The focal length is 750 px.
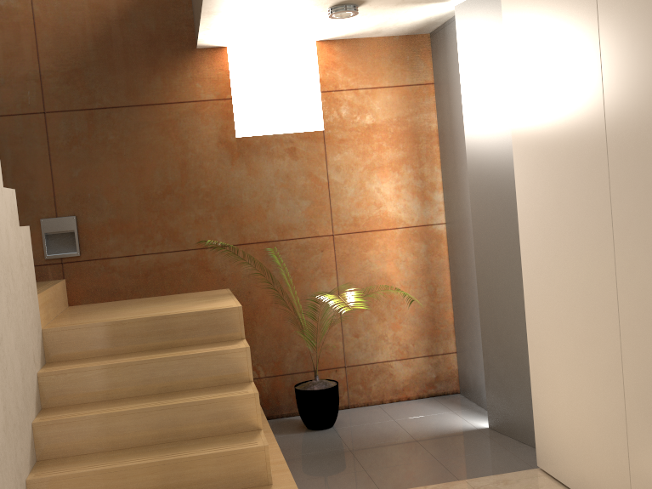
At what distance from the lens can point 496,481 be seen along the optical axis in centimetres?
365

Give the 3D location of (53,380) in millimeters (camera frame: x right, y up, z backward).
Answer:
(-1335, -668, -3640)

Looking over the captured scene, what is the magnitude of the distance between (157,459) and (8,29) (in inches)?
118

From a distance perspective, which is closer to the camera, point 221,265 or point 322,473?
point 322,473

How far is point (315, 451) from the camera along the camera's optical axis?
4402 mm

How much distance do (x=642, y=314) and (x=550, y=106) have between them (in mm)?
998

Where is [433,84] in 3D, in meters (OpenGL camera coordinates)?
(0.74, 1.11, -5.27)

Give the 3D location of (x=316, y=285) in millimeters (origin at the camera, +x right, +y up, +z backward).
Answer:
(-65, -279, -5156)

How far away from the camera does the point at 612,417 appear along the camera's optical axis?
10.0 feet

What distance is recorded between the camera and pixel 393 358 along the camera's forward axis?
528cm

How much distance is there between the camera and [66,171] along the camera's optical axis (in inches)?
189

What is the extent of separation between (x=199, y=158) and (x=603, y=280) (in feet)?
9.30

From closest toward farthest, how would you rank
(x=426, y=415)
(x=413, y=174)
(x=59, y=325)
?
(x=59, y=325) < (x=426, y=415) < (x=413, y=174)

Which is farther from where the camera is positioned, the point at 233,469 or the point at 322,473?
the point at 322,473

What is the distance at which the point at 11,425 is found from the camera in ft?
9.87

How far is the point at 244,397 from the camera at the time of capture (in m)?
3.58

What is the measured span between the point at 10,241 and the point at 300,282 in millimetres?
2195

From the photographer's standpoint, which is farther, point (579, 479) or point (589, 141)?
point (579, 479)

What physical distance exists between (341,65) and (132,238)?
71.7 inches

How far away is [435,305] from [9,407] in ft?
10.2

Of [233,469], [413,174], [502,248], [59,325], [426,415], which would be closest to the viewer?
[233,469]

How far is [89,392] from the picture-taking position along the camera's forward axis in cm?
368

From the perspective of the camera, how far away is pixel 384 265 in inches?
207
